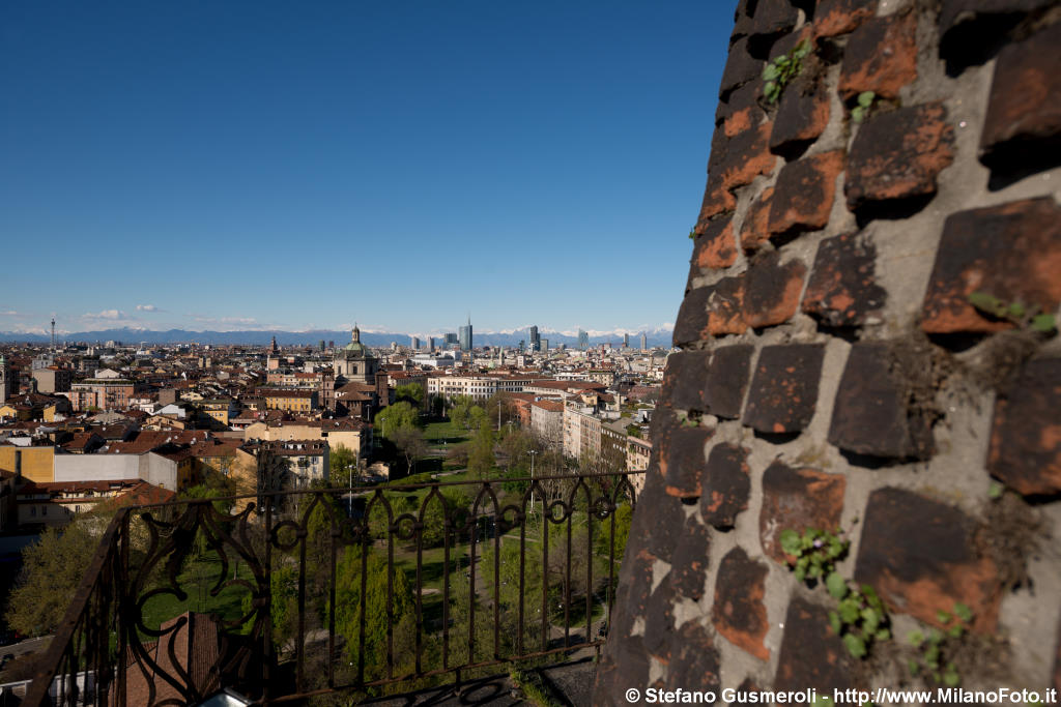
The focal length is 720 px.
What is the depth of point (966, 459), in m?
0.680
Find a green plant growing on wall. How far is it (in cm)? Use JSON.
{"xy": [940, 646], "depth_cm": 67.2}
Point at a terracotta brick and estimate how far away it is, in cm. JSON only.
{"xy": [925, 559], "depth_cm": 67.9}
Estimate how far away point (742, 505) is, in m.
0.781
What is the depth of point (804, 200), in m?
0.775
